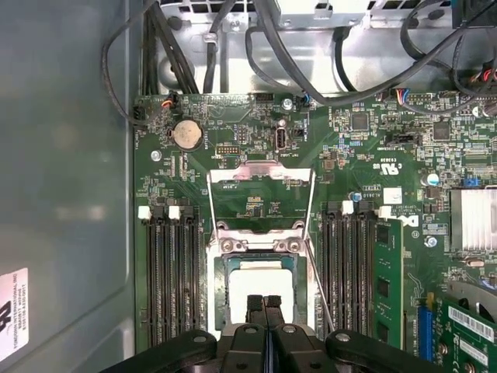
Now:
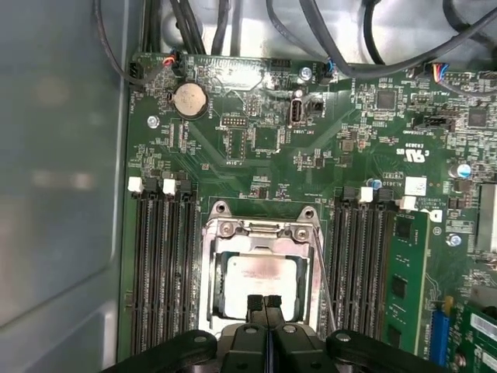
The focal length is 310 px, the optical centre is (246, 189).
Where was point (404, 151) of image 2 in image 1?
[379, 165]
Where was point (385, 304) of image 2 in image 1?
[374, 303]
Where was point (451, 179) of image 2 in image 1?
[423, 187]
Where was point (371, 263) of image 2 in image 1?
[358, 268]
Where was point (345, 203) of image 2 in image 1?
[330, 216]
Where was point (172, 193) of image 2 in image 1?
[177, 217]
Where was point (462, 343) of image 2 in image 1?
[443, 333]
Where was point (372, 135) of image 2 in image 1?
[350, 153]
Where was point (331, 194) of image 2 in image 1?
[318, 208]
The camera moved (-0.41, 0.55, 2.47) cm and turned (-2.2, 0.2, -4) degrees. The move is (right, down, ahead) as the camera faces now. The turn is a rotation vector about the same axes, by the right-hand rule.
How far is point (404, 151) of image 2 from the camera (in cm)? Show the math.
In image 1: (379, 165)
Lens distortion: small
Without the rotation = (379, 165) rotated by (2.2, -0.2, 4) degrees = (380, 162)
Shift in x = 380 - 404 = -24 px
Pixels from centre = 380 - 246 = 134 px
Depth = (focal length * move right - pixels from centre * move ahead) / shift = (310 * (-0.41) - 134 * 2.47) / (-24) = (-127.1 - 330.98) / (-24) = -458.08 / (-24) = 19.1 cm
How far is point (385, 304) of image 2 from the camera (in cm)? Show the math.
In image 1: (374, 303)
Lens distortion: small
Without the rotation = (374, 303) rotated by (2.2, -0.2, 4) degrees = (363, 298)
Shift in x = 363 - 385 = -22 px
Pixels from centre = 363 - 246 = 117 px
Depth = (focal length * move right - pixels from centre * move ahead) / shift = (310 * (-0.41) - 117 * 2.47) / (-22) = (-127.1 - 288.99) / (-22) = -416.09 / (-22) = 18.9 cm
